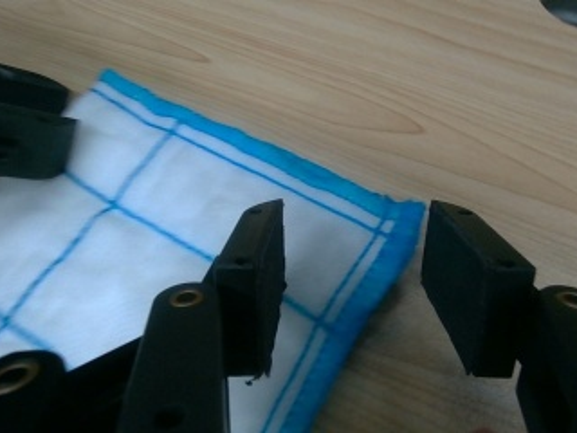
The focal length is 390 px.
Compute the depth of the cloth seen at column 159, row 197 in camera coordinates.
Depth: 5.6 in.
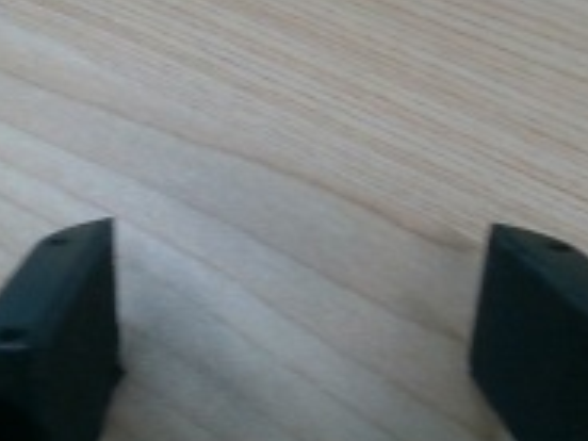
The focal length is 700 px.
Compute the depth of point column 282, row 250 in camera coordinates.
Depth: 4.6 in.
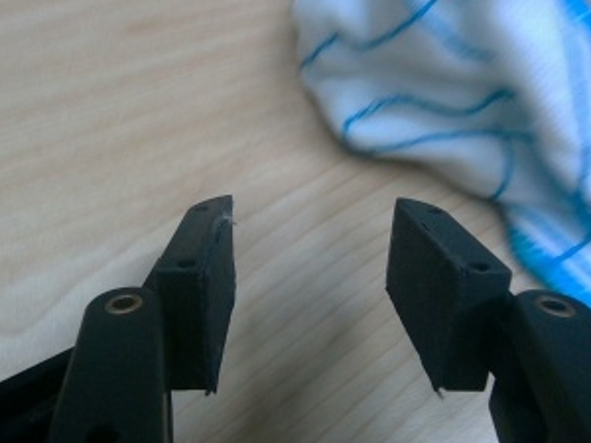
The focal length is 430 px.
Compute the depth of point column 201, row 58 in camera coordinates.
Depth: 6.6 in.
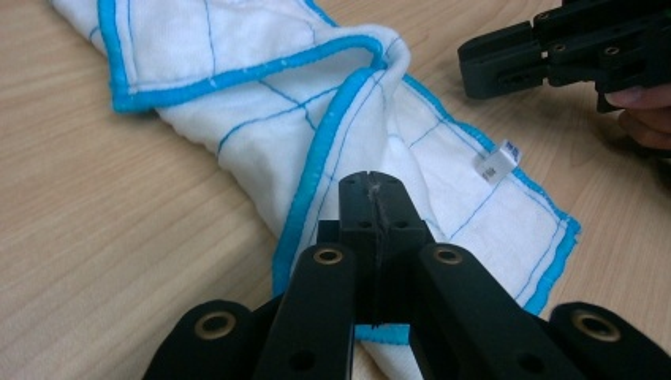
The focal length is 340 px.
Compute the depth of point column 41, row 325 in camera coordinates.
Depth: 4.2 in.
